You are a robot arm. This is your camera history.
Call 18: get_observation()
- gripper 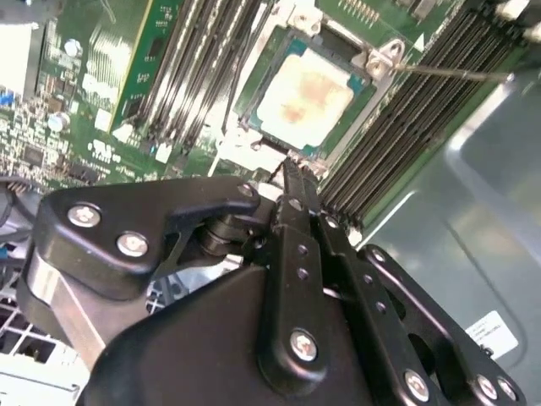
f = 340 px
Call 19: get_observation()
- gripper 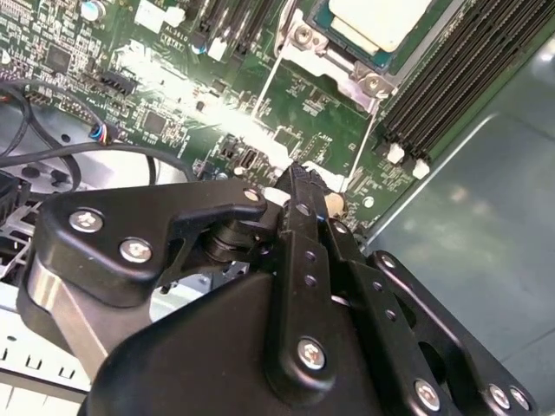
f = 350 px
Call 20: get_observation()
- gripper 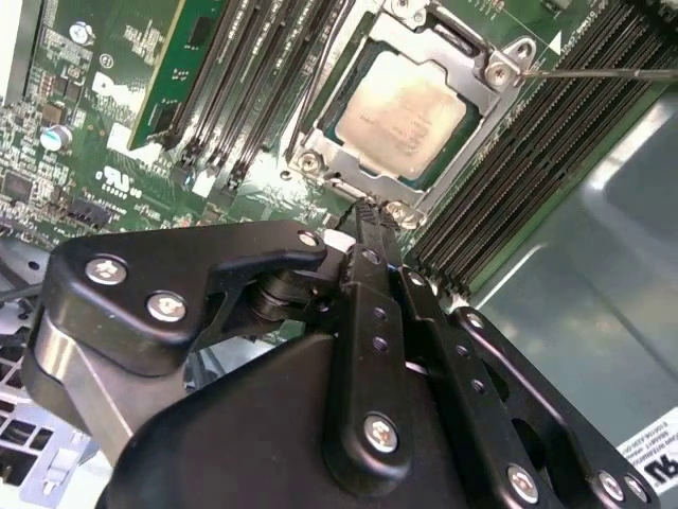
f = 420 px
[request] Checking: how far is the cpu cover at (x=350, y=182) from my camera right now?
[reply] The cpu cover at (x=350, y=182) has a depth from the camera of 0.185 m.
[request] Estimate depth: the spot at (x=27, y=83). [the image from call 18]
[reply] The estimated depth of the spot at (x=27, y=83) from the camera is 0.181 m.
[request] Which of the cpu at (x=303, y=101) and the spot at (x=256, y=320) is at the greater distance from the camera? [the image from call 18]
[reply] Measured from the camera, the farther of the cpu at (x=303, y=101) and the spot at (x=256, y=320) is the cpu at (x=303, y=101).
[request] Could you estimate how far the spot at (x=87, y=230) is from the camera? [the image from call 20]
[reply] From where the picture was taken, the spot at (x=87, y=230) is about 0.200 m away.
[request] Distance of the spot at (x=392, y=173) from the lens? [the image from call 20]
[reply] The depth of the spot at (x=392, y=173) is 0.182 m.
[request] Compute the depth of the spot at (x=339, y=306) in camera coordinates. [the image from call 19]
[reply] As far as I can tell, the spot at (x=339, y=306) is 0.090 m from the camera.
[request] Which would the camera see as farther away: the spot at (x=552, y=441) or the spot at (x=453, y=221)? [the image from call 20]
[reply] Between the spot at (x=552, y=441) and the spot at (x=453, y=221), the one lying at greater depth is the spot at (x=453, y=221).
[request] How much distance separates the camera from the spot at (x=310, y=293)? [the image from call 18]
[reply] From where the picture was taken, the spot at (x=310, y=293) is about 0.077 m away.
